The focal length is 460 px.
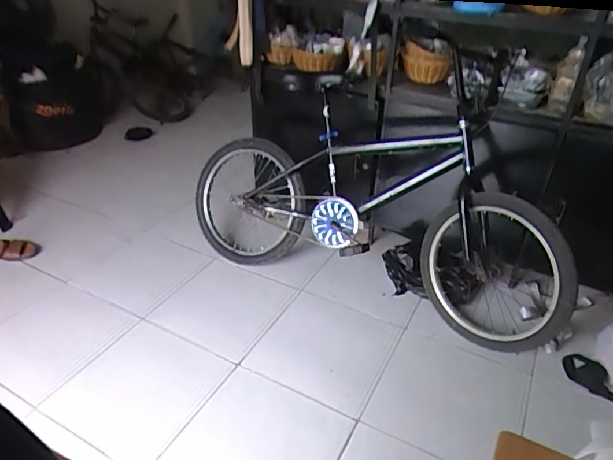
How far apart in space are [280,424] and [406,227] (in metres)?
0.963

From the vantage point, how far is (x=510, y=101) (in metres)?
1.378

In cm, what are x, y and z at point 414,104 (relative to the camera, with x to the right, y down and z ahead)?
(35.6, -41.3, 151.3)

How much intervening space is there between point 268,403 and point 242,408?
0.072 m

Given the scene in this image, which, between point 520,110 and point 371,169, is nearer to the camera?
point 520,110

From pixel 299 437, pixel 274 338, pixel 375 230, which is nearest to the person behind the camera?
pixel 299 437

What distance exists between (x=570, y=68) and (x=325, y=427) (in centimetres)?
121.0

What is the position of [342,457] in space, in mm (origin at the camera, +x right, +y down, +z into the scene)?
(90, 571, 1152)

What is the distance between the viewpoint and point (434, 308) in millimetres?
1573

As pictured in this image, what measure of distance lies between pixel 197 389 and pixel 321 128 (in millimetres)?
1057

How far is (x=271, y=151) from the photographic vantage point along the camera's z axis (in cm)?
169.2

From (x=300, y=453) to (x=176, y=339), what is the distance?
56.5cm

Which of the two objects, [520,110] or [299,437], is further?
[520,110]

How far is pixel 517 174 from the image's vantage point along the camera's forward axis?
5.207 feet

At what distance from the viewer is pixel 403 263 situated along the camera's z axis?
168.9cm

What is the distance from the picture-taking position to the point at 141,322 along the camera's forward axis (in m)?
1.530

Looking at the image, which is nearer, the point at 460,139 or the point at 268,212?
the point at 460,139

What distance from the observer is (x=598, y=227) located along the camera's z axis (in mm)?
1470

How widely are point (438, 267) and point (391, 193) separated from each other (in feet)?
1.065

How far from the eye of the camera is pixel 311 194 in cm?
164.4

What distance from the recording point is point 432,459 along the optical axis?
1.152 m

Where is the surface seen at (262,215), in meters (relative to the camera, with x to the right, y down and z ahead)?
(-0.165, -0.055, 1.721)

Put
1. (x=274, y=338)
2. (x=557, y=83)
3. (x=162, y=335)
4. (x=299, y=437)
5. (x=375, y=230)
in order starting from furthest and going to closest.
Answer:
1. (x=375, y=230)
2. (x=274, y=338)
3. (x=162, y=335)
4. (x=557, y=83)
5. (x=299, y=437)
